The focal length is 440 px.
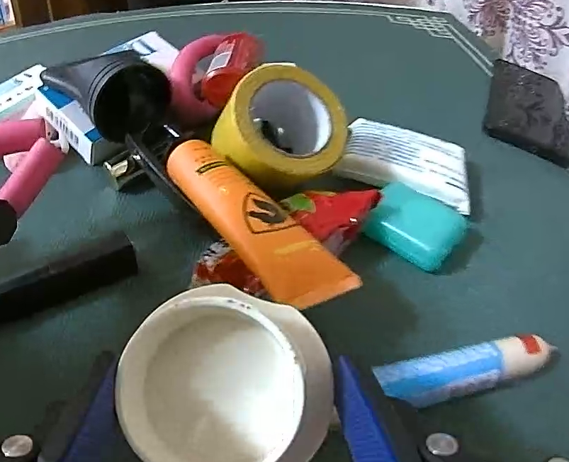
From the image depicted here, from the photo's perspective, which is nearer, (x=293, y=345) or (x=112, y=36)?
(x=293, y=345)

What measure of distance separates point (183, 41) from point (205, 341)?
38.4 cm

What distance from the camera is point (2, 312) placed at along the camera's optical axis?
16.4cm

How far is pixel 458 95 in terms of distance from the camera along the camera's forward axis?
13.64 inches

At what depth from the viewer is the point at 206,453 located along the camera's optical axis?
0.099m

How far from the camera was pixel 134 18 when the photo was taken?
1.548 ft

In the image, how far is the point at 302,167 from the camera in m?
0.201

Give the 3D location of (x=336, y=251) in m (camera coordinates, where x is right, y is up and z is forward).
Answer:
(0.024, -0.009, 0.198)

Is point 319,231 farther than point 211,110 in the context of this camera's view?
No

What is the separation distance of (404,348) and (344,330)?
2.7 cm

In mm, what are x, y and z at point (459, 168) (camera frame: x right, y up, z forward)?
(105, 37, 243)

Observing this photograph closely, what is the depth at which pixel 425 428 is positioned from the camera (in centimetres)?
8.4

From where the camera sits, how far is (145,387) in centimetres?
10.8

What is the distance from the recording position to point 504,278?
0.202m

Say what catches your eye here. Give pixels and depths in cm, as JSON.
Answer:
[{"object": "white cup", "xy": [216, 396], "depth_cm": 10.8}, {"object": "black bar", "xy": [57, 279], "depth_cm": 17.6}, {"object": "blue-white tube", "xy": [464, 368], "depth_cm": 15.0}]

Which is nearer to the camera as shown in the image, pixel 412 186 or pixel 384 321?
pixel 384 321

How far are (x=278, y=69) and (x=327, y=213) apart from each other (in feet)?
0.246

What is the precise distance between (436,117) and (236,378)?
10.76 inches
